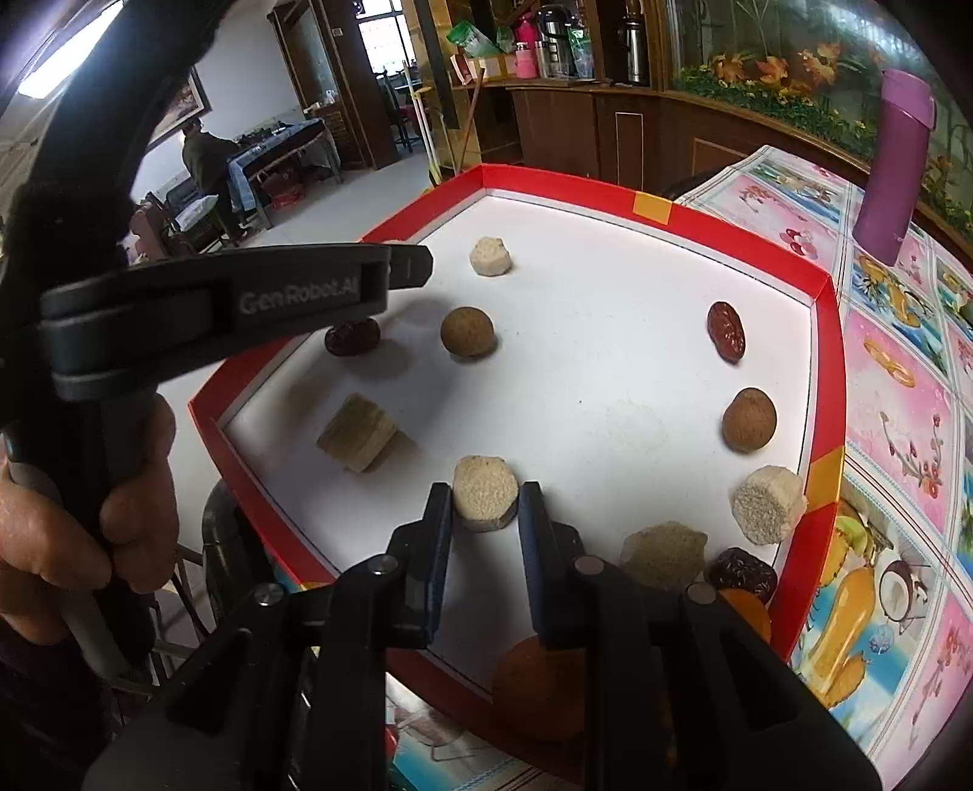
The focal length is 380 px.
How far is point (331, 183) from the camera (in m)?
3.080
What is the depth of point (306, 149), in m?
2.944
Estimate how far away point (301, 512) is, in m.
0.139
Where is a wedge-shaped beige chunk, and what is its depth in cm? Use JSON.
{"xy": [359, 434], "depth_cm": 13.3}
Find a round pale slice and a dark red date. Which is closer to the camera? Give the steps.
Round pale slice: at (485, 499), depth ≈ 12.0 cm
Dark red date: at (727, 332), depth ≈ 14.4 cm
Depths: 12.0 < 14.4
Answer: round pale slice
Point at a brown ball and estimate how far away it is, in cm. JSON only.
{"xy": [467, 332], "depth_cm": 15.6}
